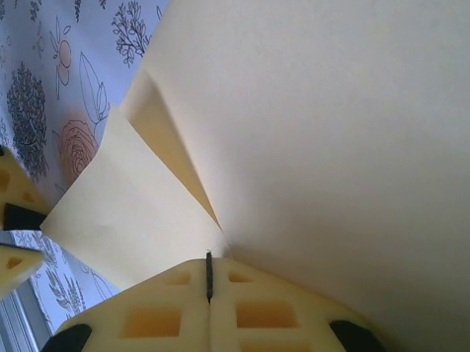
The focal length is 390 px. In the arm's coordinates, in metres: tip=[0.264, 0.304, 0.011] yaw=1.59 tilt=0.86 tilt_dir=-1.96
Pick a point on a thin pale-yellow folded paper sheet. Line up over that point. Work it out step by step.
Thin pale-yellow folded paper sheet: pixel (351, 63)
Going straight down, the gripper lands at: (220, 273)
Gap right in the image ≈ 0.033 m
Gap up in the image ≈ 0.050 m
Image right, in the arm's axes = (cos(yaw), sin(yaw)) = (cos(1.59), sin(1.59)) = (-0.019, 1.000)
Image up, in the arm's axes = (-sin(yaw), cos(yaw)) = (-1.000, -0.019)
Move = gap right * image right + gap up * image up = 0.033 * (-0.019, 1.000) + 0.050 * (-1.000, -0.019) = (-0.051, 0.032) m
Target = tip + move = (0.264, 0.304) + (-0.051, 0.032) = (0.213, 0.336) m
Length of the move = sqrt((-0.051)^2 + 0.032^2) = 0.060 m
Lined up before moving (within 0.02 m)? 0.060 >= 0.02, so no
